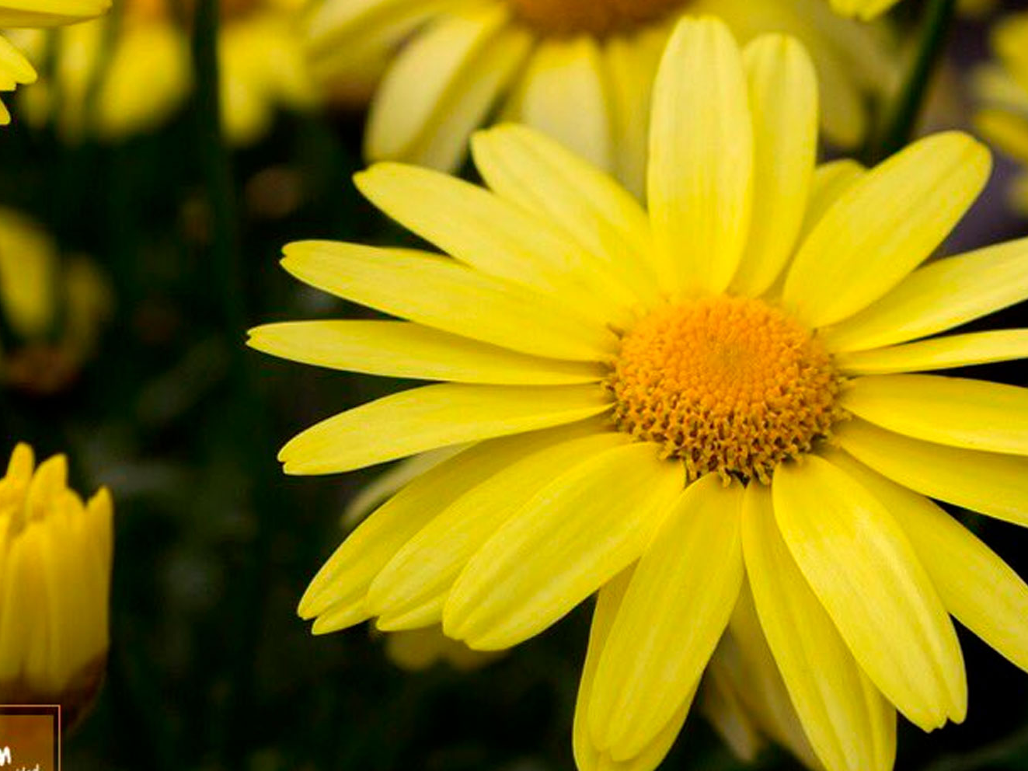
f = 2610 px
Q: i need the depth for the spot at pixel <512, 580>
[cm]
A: 15.4cm
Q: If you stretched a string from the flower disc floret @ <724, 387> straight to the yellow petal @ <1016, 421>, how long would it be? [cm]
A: 2.0cm
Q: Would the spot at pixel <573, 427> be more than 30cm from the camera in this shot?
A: no
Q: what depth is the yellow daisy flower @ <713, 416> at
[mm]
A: 173mm
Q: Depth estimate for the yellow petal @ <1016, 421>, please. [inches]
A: 6.5in
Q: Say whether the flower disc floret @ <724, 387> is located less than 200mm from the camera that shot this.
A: yes
